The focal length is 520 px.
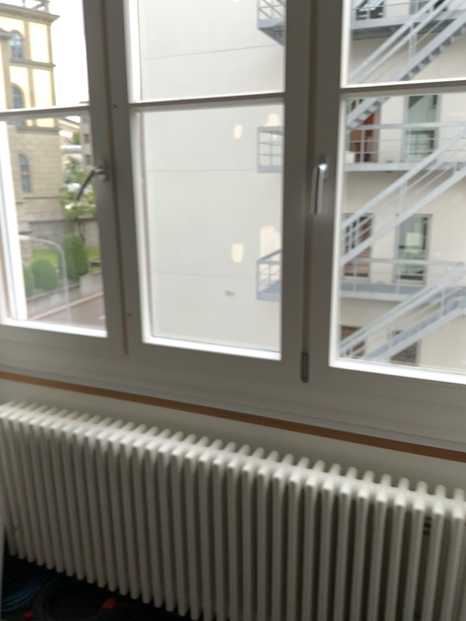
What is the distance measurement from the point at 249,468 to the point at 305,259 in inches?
24.2

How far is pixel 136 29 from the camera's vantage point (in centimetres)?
149

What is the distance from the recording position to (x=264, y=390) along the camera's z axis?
1.61 meters

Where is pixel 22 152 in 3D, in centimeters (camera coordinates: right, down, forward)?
(-84, -60, 209)

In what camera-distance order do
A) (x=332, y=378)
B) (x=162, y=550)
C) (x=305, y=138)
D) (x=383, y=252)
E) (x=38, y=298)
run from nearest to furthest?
(x=305, y=138) < (x=332, y=378) < (x=162, y=550) < (x=38, y=298) < (x=383, y=252)

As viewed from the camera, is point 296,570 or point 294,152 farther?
point 296,570

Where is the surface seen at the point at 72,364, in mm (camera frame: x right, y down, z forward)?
(-577, 219, 1896)

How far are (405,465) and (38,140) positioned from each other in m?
1.87

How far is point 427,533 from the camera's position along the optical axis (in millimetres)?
1389

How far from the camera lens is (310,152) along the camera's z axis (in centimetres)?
136

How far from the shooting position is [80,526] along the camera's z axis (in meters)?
1.84

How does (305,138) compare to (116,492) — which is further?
(116,492)

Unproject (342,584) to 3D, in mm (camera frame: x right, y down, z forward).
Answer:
(306, 780, 1450)

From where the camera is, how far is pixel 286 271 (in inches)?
59.3

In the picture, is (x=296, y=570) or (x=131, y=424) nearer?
(x=296, y=570)

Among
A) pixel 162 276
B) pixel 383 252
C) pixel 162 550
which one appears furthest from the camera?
pixel 383 252

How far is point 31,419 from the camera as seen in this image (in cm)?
183

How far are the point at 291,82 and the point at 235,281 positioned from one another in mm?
2379

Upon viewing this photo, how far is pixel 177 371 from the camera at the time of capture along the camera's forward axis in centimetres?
172

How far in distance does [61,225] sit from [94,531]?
4.31 ft

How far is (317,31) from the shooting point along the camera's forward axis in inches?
50.4

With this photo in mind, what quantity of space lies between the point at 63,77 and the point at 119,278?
115cm

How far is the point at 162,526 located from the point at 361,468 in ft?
2.21
